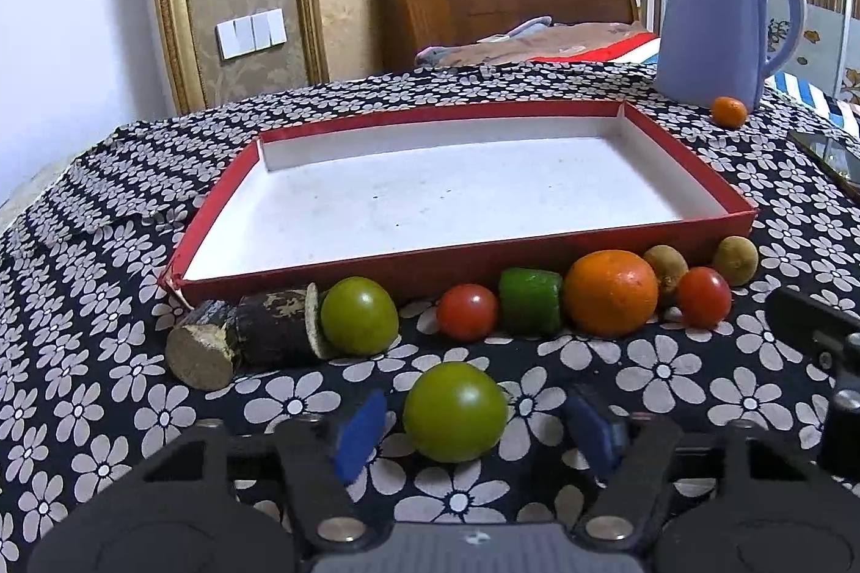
- Depth of the black phone seen at (855, 177) from the viewer? Answer in a sentence.
- Measured from the camera, the black phone seen at (855, 177) is 335 mm away.
- In the real world, how wide is the green fruit seen at (455, 414)? Answer in a sentence.
- The green fruit seen at (455, 414) is roughly 33 mm across.
- Is the small orange seen at (611, 288) more than 60 mm wide, edge to edge?
- No
- Depth of the blue kettle seen at (716, 21) from the viewer? Answer in a sentence.
- The camera is separated from the blue kettle seen at (716, 21) by 450 mm.
